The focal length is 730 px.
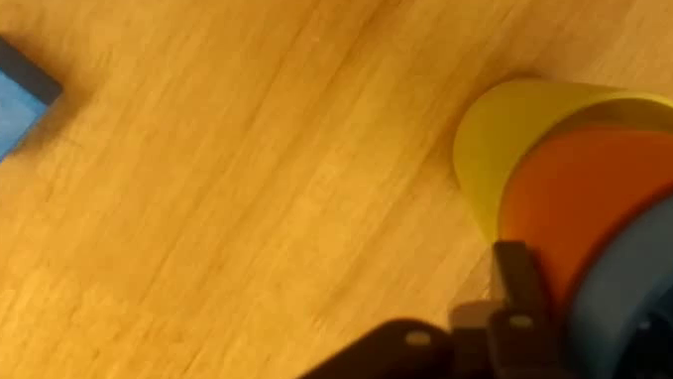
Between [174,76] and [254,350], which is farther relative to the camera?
[254,350]

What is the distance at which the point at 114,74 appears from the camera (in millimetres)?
268

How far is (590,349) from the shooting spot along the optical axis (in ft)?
0.396

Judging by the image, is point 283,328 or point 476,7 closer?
point 476,7

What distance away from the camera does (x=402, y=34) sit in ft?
0.904

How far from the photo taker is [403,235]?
303mm

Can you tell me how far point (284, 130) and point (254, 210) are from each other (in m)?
0.035

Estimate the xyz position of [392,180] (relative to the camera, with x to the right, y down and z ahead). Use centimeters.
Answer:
(2.3, -0.4, 29.4)

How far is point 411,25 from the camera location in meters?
0.275

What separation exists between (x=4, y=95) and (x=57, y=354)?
0.373ft

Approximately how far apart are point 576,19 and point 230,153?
5.71 inches

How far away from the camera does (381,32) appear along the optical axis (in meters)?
0.274

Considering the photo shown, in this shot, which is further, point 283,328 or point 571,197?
point 283,328

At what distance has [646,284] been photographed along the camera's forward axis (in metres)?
0.115

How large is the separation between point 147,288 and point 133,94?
0.254ft

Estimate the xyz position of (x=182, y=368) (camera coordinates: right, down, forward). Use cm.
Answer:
(-6.3, 7.5, 30.9)

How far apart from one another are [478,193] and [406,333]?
0.133m

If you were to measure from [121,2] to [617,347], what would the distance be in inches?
8.21

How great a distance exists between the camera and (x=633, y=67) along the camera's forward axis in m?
0.292

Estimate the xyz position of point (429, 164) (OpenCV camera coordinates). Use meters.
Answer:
(0.038, -0.010, 0.294)

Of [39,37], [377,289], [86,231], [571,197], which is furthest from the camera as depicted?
[377,289]

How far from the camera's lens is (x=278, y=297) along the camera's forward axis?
0.304 meters

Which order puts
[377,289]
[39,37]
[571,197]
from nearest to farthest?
1. [571,197]
2. [39,37]
3. [377,289]
